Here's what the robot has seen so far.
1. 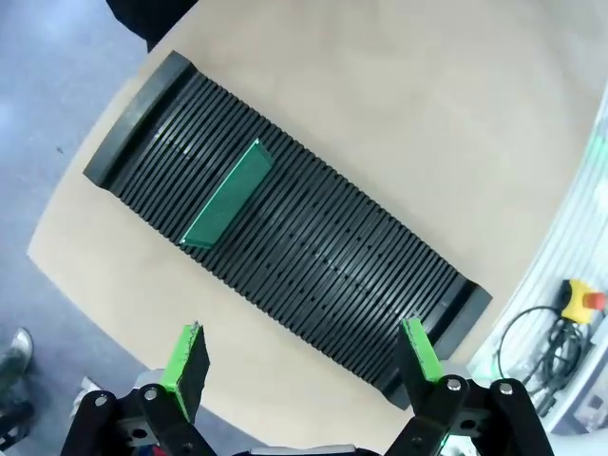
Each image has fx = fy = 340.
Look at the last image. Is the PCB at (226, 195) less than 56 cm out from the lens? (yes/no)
yes

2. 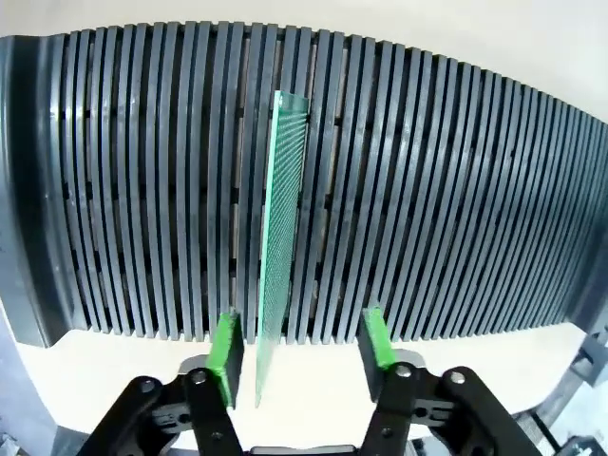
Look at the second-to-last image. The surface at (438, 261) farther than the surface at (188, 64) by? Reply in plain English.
5.2 cm, approximately.

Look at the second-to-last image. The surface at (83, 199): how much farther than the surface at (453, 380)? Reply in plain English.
The surface at (83, 199) sits 28.7 cm further back.

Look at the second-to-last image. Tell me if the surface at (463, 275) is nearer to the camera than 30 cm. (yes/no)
no

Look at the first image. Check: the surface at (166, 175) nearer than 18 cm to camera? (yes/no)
no

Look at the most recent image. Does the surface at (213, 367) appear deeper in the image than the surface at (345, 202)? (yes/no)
no

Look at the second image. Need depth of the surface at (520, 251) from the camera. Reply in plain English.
20.5 cm from the camera.

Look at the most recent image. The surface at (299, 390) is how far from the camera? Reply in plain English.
24.5 cm.

